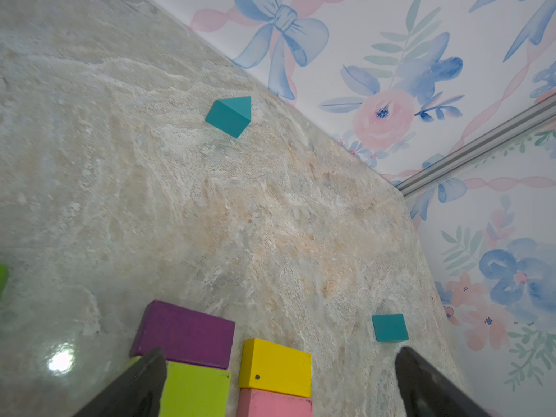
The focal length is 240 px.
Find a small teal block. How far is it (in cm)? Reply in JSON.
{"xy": [228, 115], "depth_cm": 26.0}
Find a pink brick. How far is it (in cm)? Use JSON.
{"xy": [267, 411], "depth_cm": 16.7}
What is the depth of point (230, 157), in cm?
26.7
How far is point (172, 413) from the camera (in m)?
0.133
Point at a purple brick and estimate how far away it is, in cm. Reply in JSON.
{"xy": [192, 336], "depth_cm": 15.6}
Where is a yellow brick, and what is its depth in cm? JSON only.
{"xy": [276, 367], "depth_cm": 18.5}
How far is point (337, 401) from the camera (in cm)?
22.9
